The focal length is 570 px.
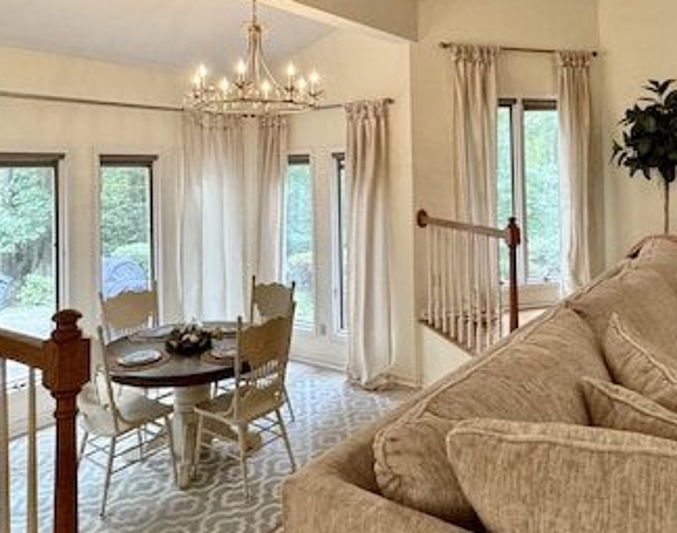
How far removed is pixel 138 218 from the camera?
5299mm

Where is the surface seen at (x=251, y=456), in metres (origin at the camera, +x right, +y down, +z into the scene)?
(-0.49, 1.13, 3.92)

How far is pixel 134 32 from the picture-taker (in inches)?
170

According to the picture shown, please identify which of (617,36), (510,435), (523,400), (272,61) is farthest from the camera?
(272,61)

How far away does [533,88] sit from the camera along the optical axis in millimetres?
4459

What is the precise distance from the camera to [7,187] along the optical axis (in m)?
4.49

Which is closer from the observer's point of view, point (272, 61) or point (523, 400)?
point (523, 400)

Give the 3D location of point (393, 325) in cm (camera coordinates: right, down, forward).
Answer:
(49, 44, 472)

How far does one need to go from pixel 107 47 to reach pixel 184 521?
132 inches

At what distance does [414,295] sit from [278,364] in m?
1.39

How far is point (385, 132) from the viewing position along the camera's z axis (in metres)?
4.50

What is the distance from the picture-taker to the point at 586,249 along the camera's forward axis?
14.8 feet

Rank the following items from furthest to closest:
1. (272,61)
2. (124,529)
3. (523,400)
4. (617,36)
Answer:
1. (272,61)
2. (617,36)
3. (124,529)
4. (523,400)

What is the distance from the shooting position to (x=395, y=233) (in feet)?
15.0

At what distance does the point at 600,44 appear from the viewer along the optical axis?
4464 mm

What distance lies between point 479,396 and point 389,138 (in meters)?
3.58

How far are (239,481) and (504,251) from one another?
2.55m

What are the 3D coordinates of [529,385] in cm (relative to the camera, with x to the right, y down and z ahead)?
(42, 25, 123)

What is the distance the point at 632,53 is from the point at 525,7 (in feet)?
3.28

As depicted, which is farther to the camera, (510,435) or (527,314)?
(527,314)

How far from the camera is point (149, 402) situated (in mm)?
3670

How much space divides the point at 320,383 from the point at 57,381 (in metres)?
3.75

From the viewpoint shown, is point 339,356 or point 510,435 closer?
point 510,435
